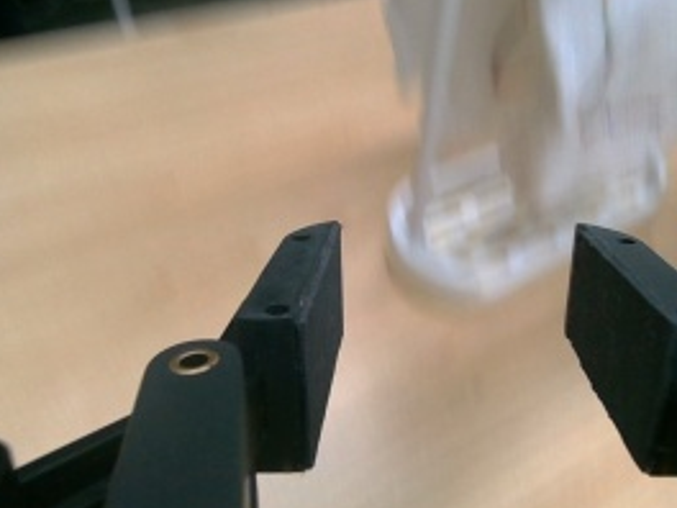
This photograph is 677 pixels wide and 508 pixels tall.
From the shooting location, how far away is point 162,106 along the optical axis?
0.36 meters

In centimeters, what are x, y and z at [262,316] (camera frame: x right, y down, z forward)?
(-1.0, 0.8, 7.6)

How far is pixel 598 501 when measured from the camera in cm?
19.8

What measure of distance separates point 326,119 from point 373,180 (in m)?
0.07

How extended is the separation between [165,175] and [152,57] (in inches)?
5.17

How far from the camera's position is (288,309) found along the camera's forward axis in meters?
0.08

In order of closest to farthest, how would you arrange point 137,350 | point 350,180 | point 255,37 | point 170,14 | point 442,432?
point 442,432, point 137,350, point 350,180, point 255,37, point 170,14

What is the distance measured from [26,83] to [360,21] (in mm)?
240

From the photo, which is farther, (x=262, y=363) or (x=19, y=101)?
(x=19, y=101)

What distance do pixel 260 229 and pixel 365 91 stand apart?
0.473 feet

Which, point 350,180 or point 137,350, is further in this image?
point 350,180

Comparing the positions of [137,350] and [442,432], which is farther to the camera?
[137,350]

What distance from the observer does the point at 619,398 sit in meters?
0.08

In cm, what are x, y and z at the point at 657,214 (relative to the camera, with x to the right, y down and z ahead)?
(18.1, -2.2, 29.7)

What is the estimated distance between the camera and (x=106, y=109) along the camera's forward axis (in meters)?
0.36

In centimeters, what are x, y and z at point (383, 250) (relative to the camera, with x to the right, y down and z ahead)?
(2.3, -0.2, 28.0)

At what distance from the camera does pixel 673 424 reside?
7.0 cm

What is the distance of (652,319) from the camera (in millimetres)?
71

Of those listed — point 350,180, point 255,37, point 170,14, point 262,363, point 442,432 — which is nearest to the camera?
point 262,363

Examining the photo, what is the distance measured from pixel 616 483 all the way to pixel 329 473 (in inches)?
4.26

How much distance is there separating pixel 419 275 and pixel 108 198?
0.558ft

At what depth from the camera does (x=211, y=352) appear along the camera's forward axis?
7.3cm

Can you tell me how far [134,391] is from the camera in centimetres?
23.1
